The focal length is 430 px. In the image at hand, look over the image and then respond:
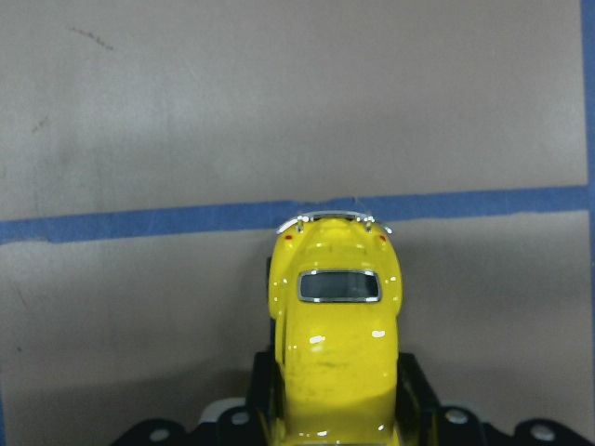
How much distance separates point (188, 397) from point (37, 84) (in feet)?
0.430

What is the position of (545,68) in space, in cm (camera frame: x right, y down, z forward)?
(9.5, -6.0, 16.7)

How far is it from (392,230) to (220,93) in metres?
0.085

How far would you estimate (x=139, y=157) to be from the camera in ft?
0.541

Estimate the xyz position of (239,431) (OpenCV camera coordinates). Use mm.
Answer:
(-15, 52, 107)

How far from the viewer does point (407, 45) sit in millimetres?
164

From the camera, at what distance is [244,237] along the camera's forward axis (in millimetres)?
166

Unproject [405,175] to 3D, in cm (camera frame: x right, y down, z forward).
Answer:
(4.1, -1.8, 16.7)

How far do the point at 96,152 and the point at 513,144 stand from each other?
16.2 cm

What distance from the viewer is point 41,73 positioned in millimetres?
159

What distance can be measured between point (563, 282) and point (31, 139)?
0.213 m

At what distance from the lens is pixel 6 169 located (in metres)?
0.159

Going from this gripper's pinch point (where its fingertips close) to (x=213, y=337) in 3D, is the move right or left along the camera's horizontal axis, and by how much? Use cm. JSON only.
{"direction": "left", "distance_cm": 4.6}

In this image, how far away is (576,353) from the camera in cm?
17.1

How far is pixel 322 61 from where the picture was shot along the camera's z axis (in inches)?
6.45

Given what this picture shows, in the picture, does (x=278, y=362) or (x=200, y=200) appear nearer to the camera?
(x=278, y=362)

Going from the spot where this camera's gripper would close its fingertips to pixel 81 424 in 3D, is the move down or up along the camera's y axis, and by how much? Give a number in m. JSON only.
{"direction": "down", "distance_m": 0.019}

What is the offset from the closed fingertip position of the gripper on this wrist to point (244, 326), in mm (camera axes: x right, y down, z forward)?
(-34, -18, 5)

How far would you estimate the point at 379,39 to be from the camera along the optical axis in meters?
0.164

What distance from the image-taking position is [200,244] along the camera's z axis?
16.6 centimetres

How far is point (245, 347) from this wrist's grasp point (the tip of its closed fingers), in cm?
3.5

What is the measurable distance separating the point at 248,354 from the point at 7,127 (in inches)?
4.85

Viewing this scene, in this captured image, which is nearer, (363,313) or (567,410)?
(363,313)

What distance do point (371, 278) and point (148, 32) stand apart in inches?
4.80

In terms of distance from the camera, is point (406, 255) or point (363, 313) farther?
point (406, 255)
